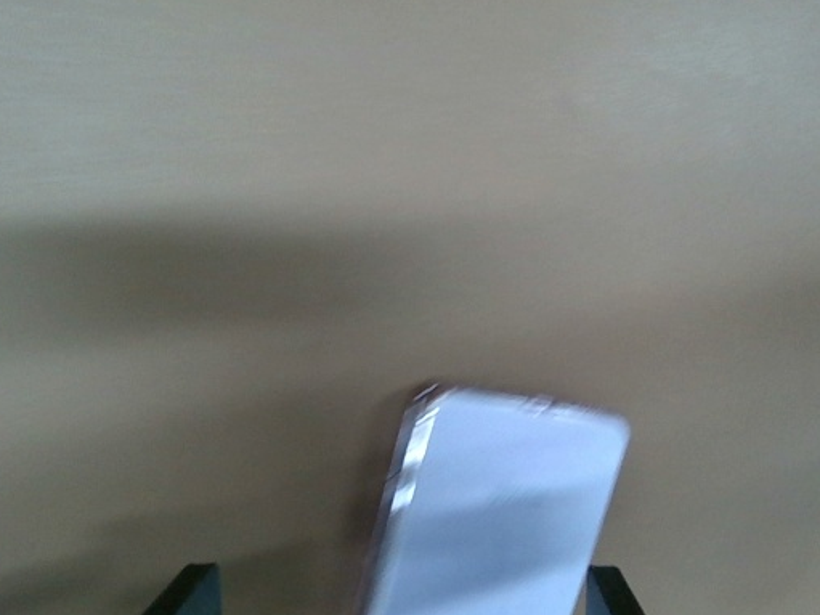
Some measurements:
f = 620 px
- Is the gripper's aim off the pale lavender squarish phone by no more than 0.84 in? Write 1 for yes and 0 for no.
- 0
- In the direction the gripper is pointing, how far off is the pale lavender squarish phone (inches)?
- 1.6 in ahead.
